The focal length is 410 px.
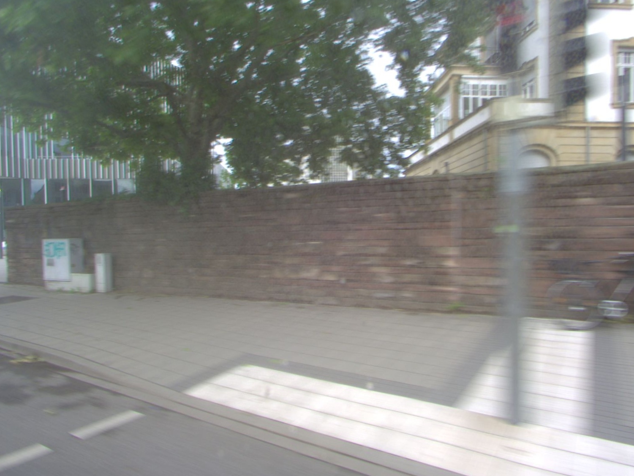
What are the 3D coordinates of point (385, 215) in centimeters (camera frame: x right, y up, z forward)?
(125, 39, 747)

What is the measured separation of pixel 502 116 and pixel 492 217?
12.7 feet

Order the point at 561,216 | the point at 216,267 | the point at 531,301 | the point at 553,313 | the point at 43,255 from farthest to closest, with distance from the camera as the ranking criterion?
the point at 43,255 → the point at 216,267 → the point at 561,216 → the point at 553,313 → the point at 531,301

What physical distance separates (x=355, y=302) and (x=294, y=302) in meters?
1.28

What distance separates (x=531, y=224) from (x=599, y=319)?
3.15 meters

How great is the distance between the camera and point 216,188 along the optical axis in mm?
9831

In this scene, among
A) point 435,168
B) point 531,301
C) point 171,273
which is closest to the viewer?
point 531,301

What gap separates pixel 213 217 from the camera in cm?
932

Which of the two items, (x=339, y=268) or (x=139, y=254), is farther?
(x=139, y=254)

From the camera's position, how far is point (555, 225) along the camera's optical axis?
6256mm

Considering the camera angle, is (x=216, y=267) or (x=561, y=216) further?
(x=216, y=267)

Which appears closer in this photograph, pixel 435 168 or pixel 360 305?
pixel 360 305

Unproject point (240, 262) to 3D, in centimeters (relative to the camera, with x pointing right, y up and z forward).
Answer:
(-165, -51, 901)

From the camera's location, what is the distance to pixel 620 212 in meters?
5.87

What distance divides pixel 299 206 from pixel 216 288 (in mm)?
2754

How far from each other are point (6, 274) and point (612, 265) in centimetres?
1853

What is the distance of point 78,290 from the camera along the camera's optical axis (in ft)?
35.8

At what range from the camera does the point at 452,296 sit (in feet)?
22.9

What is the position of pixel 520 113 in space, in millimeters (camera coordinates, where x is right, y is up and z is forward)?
(1525, 894, 3066)

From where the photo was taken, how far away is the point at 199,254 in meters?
9.54

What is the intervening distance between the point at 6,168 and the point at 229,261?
168ft

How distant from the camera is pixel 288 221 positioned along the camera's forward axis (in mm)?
8435

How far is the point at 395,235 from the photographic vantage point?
738cm
